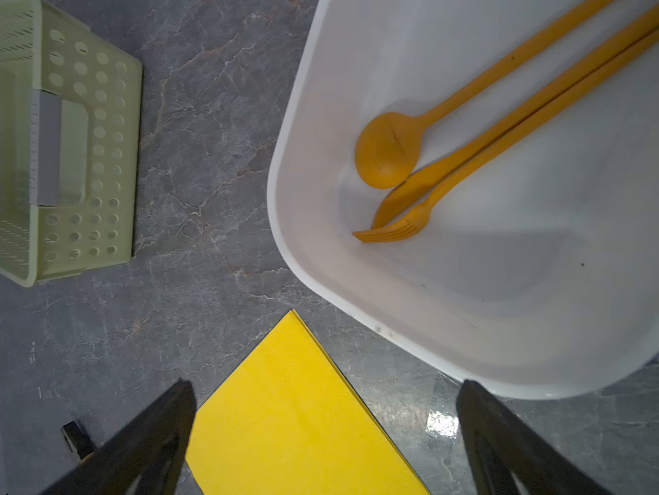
Q1. How far must I push the gripper forward so the fingertips line up with the orange plastic fork at x=392, y=231, in centimeters? Round it. Format: JSON
A1. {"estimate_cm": 9}

Q2. In a straight line, how far is the orange plastic spoon at x=388, y=154 from the fingertips, in centimeters? Round it. Format: JSON
A2. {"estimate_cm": 13}

Q3. Measure how far the orange plastic knife at x=418, y=191 is from the gripper's fingertips. Report lengths in centimeters. Round it. Format: JSON
A3. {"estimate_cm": 13}

Q4. I need to line up with the orange plastic fork at x=392, y=231. How far sideways, in centimeters? Round it. Format: JSON Positive means right.
A4. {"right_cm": 4}

Q5. Figure out if the end effector must move up or down in its own image frame to point at the orange plastic fork at x=392, y=231. Format: JSON
A5. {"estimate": "up"}

